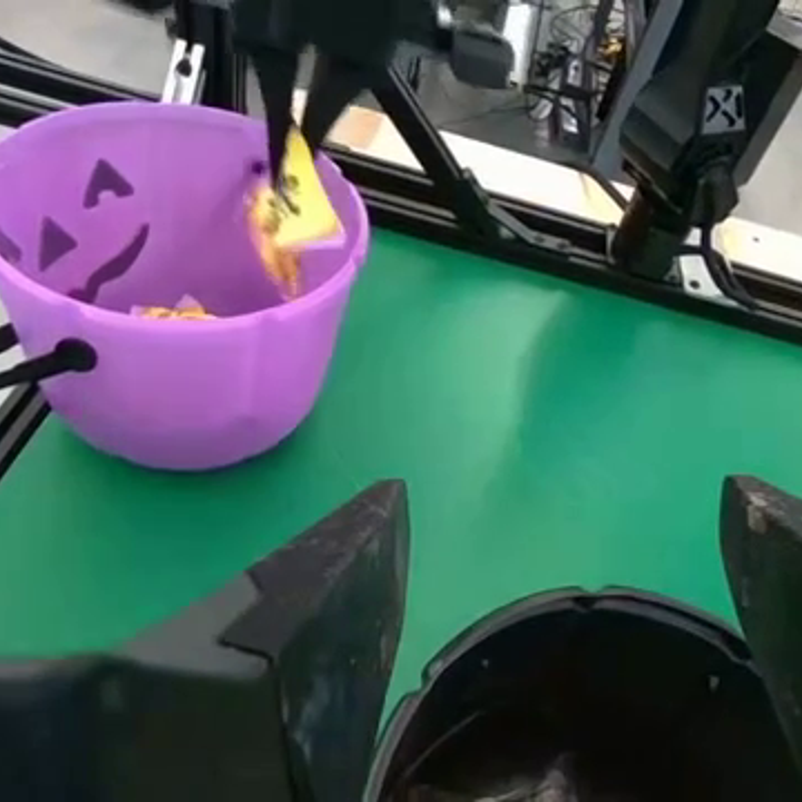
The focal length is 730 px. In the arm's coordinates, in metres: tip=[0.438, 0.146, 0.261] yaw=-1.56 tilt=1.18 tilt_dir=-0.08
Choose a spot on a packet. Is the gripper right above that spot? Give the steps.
Packet: pixel (292, 206)
Spot straight below the gripper: below the image
Error right in the image ≈ -0.085 m
Error up in the image ≈ 0.251 m
Image right, in the arm's axes = (cos(yaw), sin(yaw)) = (cos(-1.56), sin(-1.56)) = (0.011, -1.000)
Image up, in the arm's axes = (-sin(yaw), cos(yaw)) = (1.000, 0.011)
Move = error right · image right + error up · image up = -0.085 · (0.011, -1.000) + 0.251 · (1.000, 0.011) = (0.250, 0.088) m
New position = tip + move = (0.438, 0.146) + (0.250, 0.088) = (0.688, 0.234) m
Distance to move = √(0.250² + 0.088²) = 0.265 m
Lined up (within 0.02 m)? 0.265 ≥ 0.02, so no
